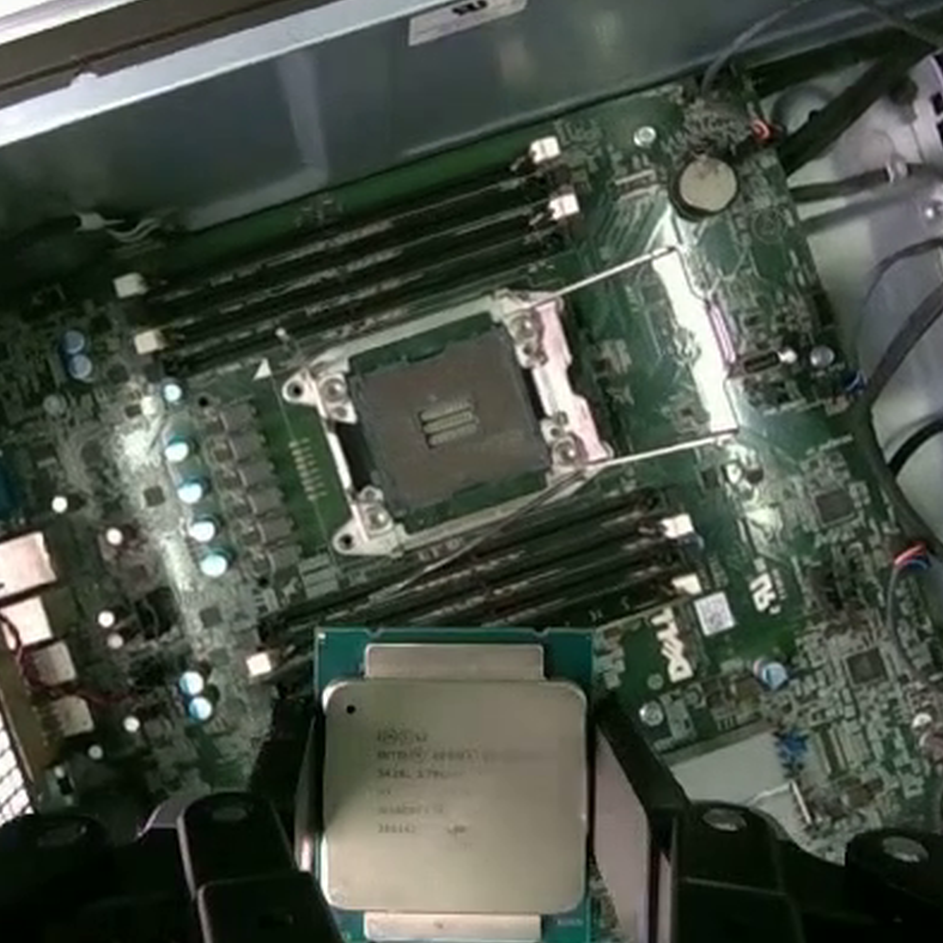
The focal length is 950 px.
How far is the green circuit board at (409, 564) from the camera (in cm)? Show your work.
Real size ≈ 28.2 cm
Edge pixels: (72, 657), (850, 443)
Size in pixels = √((850 - 72)² + (657 - 443)²) = 807 px
Distance from the camera = focal length × real size / size in pixels = 950 × 28.2 / 807 = 33.2 cm
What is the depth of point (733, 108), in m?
0.337
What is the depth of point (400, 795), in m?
0.148
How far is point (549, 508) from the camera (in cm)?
33.2
